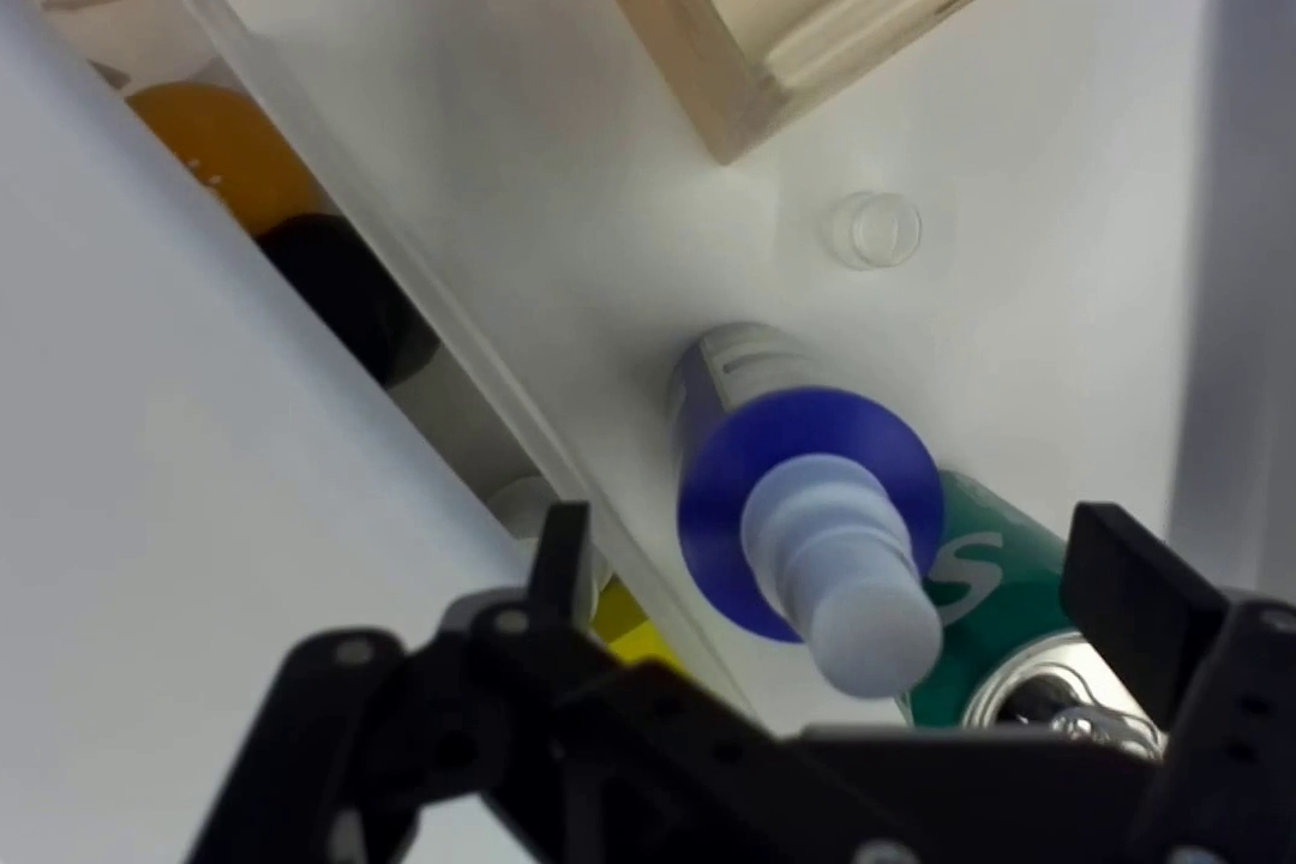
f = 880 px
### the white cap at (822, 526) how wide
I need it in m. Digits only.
0.022

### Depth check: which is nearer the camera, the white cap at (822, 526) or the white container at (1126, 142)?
white cap

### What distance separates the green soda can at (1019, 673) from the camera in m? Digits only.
0.195

